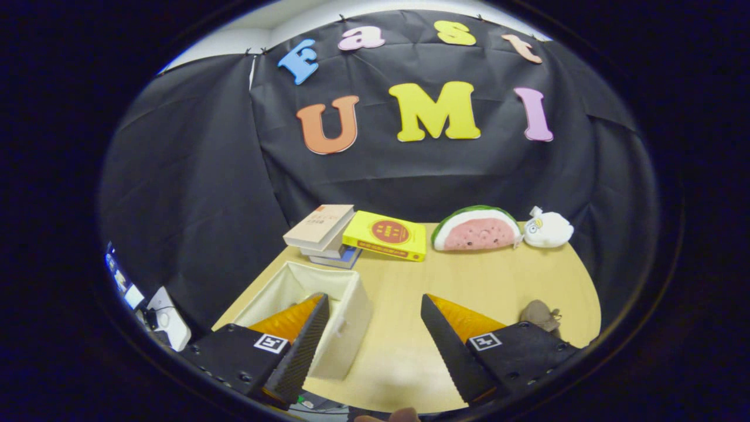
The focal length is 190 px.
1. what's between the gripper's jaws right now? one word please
nothing
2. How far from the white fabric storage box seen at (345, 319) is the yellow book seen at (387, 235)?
approx 0.374 meters
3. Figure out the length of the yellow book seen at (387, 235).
0.271 meters end to end.
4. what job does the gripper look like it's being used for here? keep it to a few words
maybe tidying up the tabletop items
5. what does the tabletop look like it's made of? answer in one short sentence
it looks like it's made of light-coloured wood.
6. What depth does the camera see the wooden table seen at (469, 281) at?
Its depth is about 0.456 meters.
